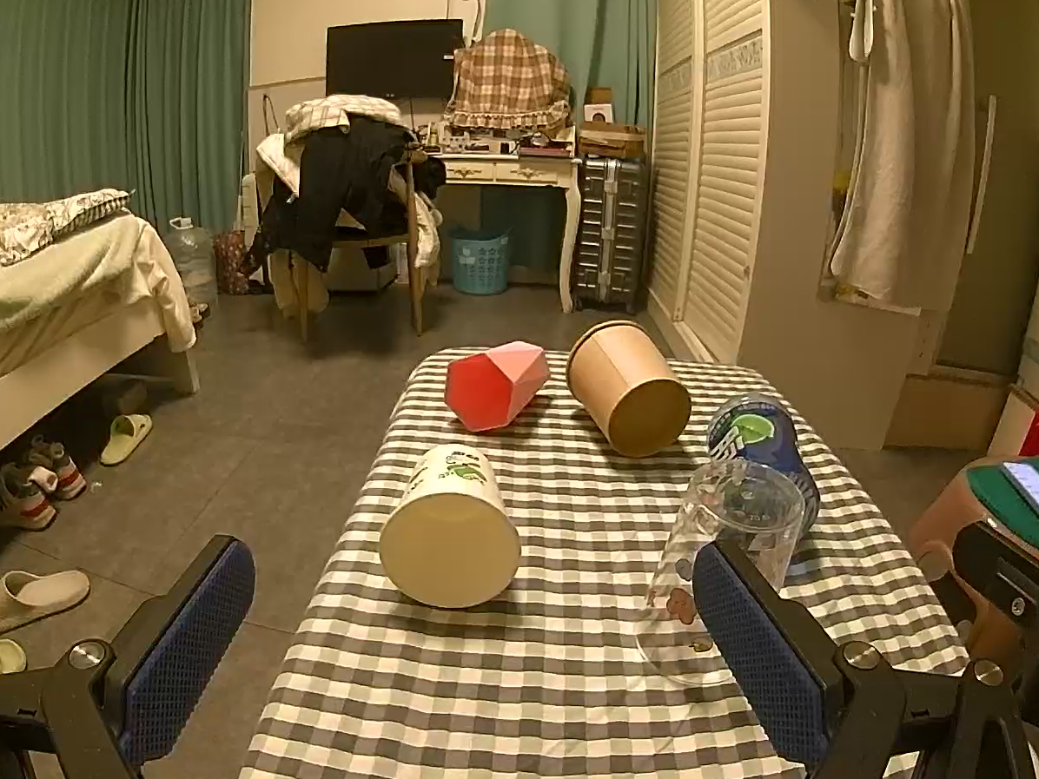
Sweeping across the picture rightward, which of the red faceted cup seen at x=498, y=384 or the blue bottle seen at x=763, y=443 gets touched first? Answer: the red faceted cup
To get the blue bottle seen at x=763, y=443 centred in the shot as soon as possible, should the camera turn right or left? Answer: right
